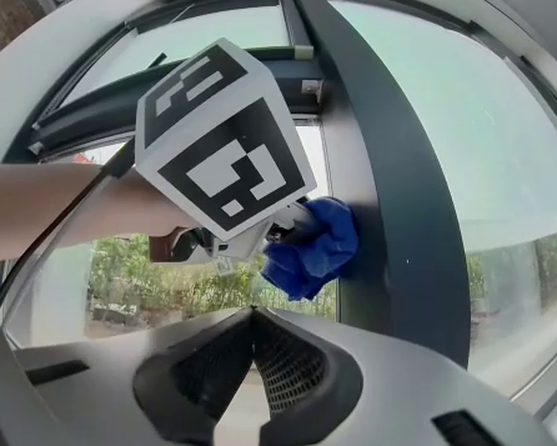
distance from camera to the spot at pixel 234,159 (mm)?
71 mm
whats closer to the camera the spot at pixel 162,168 or the spot at pixel 389,130
the spot at pixel 162,168
What's the length of the vector from the spot at pixel 182,350 to the spot at pixel 177,251 (mm)?
105 mm
Distance of the spot at pixel 177,251 from the lens (mm)?
147 mm
How much is the distance from the spot at pixel 234,159 to the spot at pixel 364,114 (mm)?
148 mm
Is it the case that the spot at pixel 417,284 is closer to the camera than the spot at pixel 182,350?
no
From the camera, how far is the spot at pixel 364,114 (mm)?
154 mm
Straight-line distance, the spot at pixel 389,130 to the spot at pixel 417,284 (mm)?
126 mm
